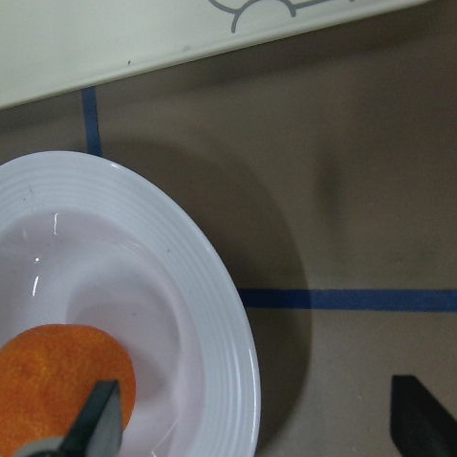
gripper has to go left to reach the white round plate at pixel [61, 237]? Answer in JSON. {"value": true}
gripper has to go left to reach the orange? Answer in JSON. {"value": true}
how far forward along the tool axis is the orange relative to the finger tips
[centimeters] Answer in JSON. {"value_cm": 4.3}
